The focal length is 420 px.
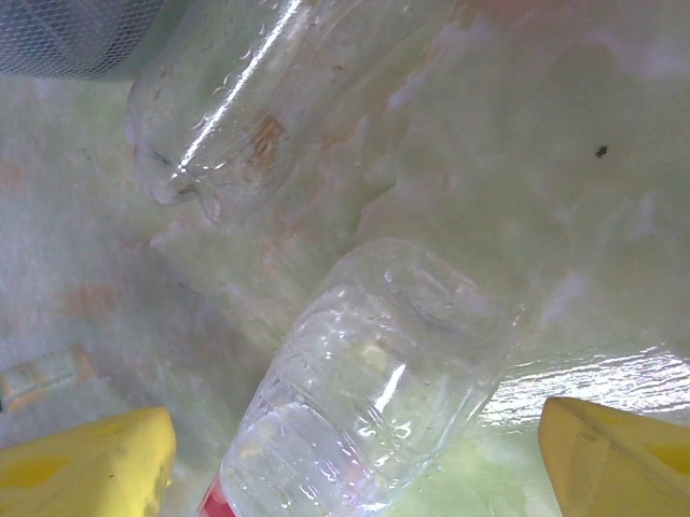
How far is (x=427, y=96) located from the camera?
14.4cm

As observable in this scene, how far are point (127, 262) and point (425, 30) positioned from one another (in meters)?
0.231

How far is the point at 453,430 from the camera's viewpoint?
0.156 m

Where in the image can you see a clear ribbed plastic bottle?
[377,366]

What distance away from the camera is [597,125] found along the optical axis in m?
0.119

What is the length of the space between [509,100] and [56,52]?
0.200 meters

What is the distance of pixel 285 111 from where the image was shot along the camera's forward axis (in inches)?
6.92

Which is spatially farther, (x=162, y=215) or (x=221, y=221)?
(x=162, y=215)

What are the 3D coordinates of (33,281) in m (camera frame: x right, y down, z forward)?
(-0.278, 0.020, 0.368)

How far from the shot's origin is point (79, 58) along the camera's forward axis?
20.1 cm

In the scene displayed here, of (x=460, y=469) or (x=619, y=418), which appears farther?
(x=460, y=469)

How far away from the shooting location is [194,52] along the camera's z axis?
140mm

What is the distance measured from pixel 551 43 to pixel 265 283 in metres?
0.152

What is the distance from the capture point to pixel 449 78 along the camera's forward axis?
13.9 centimetres

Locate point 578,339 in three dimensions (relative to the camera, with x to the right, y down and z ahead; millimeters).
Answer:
(74, 26, 134)

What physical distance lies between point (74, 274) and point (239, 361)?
0.180 metres

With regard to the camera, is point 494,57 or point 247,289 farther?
point 247,289

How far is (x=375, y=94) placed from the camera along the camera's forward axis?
15.4 centimetres
